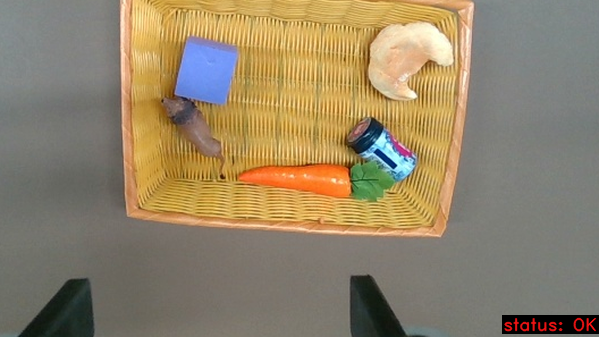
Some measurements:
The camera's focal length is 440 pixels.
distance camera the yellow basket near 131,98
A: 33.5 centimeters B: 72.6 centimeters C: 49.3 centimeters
C: 49.3 centimeters
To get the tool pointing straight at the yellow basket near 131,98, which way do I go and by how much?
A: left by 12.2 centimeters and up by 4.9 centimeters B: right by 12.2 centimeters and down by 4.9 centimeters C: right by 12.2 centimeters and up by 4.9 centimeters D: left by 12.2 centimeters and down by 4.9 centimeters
A: left by 12.2 centimeters and up by 4.9 centimeters
